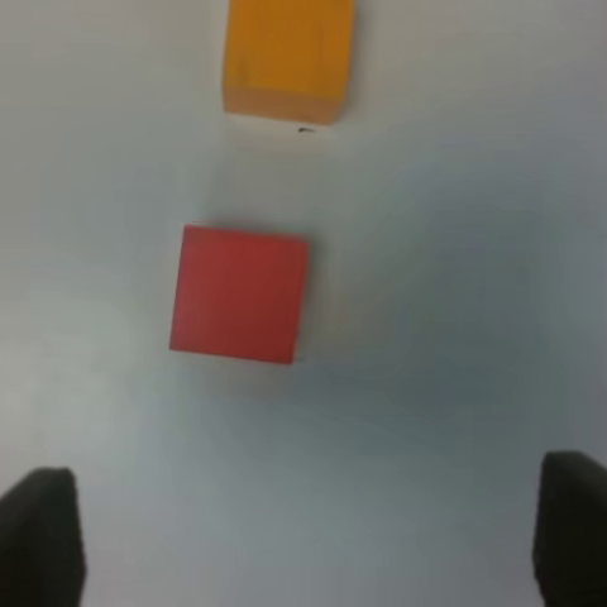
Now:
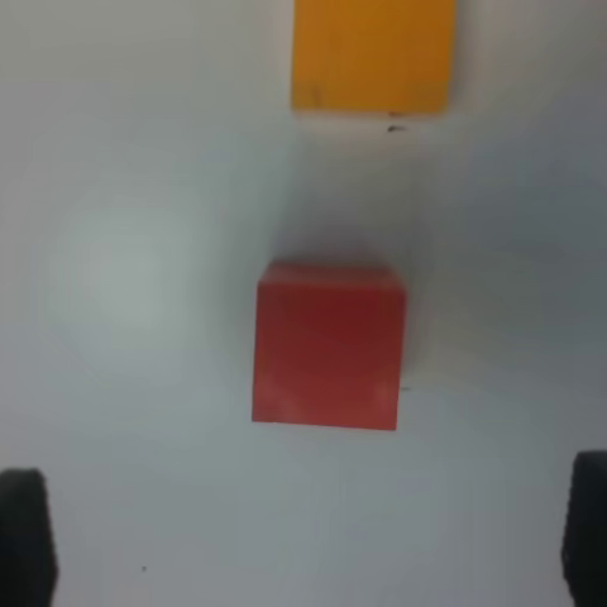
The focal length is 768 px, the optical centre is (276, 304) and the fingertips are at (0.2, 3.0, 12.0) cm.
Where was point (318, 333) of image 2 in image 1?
[232, 273]
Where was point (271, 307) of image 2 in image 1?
[193, 247]
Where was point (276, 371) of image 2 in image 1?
[193, 304]
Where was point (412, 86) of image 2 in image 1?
[319, 78]
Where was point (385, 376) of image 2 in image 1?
[286, 315]
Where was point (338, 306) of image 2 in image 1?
[250, 251]
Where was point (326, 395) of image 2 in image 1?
[235, 329]
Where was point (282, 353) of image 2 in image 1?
[200, 289]
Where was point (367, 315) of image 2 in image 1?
[274, 261]
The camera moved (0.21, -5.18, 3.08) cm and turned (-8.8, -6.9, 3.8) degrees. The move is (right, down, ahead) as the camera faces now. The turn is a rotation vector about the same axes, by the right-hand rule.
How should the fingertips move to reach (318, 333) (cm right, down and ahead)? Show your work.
Same point in image 1: (232, 273)
Lens distortion: small
Corrected for the turn = (232, 273) rotated by (8.8, 6.9, -3.8) degrees = (319, 153)
Shift in y = 153 - 333 = -180 px
Pixels from centre = 153 - 304 = -151 px
Depth = (focal length × move down - pixels from centre × move ahead) / shift = (768 × (-5.18) - (-151) × 3.08) / (-180) = (-3978.24 - (-465.08)) / (-180) = -3513.16 / (-180) = 19.5 cm
Right of the camera = (x - centre x) × depth / focal length = (318 - 276) × 19.5 / 768 = 1.1 cm
Down from the camera = (y - centre y) × depth / focal length = (333 - 304) × 19.5 / 768 = 0.7 cm
Offset = (right, down, depth) - fingertips = (1.1, 0.7, 19.5) - (0.2, 3.0, 12.0) = (0.9, -2.3, 7.5) cm
Between the fingers? no
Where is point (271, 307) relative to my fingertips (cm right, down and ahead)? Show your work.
Same point in image 1: (193, 247)
Lens distortion: small
Corrected for the turn = (193, 247) rotated by (8.8, 6.9, -3.8) degrees = (277, 129)
Shift in y = 129 - 307 = -178 px
Pixels from centre = 129 - 304 = -175 px
Depth = (focal length × move down - pixels from centre × move ahead) / shift = (768 × (-5.18) - (-175) × 3.08) / (-178) = (-3978.24 - (-539)) / (-178) = -3439.24 / (-178) = 19.3 cm
Right of the camera = (x - centre x) × depth / focal length = (271 - 276) × 19.3 / 768 = -0.1 cm
Down from the camera = (y - centre y) × depth / focal length = (307 - 304) × 19.3 / 768 = 0.1 cm
Offset = (right, down, depth) - fingertips = (-0.1, 0.1, 19.3) - (0.2, 3.0, 12.0) = (-0.3, -2.9, 7.3) cm
Between the fingers? no
